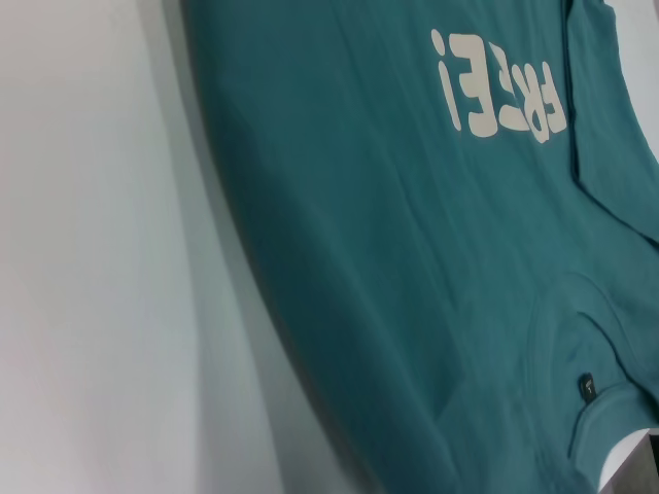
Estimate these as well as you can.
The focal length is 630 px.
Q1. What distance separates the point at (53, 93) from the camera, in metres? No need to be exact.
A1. 0.16 m.

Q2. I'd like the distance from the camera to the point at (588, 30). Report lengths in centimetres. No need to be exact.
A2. 50 cm.

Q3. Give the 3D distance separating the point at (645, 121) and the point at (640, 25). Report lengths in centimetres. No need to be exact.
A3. 16 cm.

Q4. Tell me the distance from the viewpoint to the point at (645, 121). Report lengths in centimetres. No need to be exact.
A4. 62 cm.

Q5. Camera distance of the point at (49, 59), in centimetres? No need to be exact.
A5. 17 cm.

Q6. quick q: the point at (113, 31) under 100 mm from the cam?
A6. Nope.

